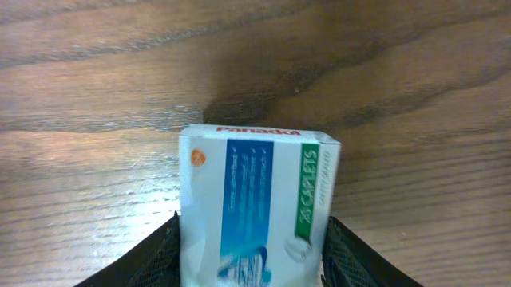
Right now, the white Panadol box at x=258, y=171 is 3.3 centimetres from the gripper tips.
